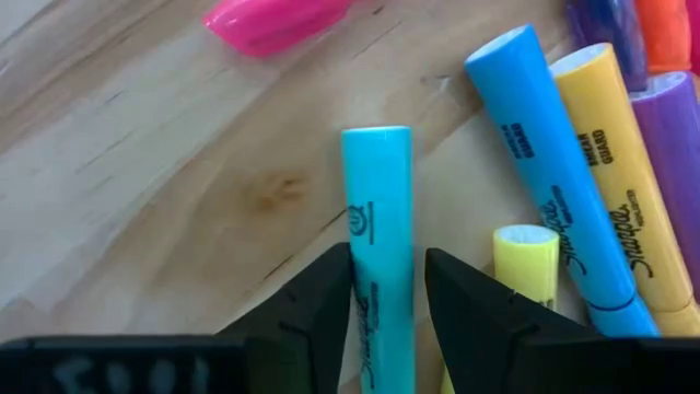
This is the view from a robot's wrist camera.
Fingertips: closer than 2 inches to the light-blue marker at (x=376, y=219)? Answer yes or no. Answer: Yes
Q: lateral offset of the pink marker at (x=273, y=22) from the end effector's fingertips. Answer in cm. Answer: left by 2.9
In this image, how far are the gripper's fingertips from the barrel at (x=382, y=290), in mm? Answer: 16
